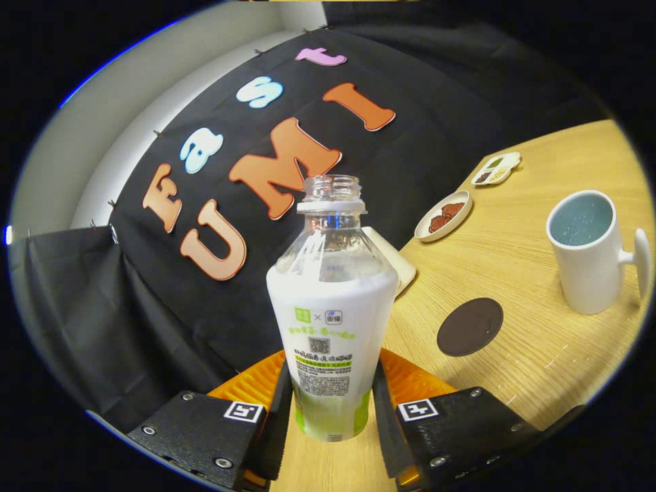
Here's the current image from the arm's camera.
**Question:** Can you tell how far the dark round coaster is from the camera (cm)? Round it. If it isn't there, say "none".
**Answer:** 22

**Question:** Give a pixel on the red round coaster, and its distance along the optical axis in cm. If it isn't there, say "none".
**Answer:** none

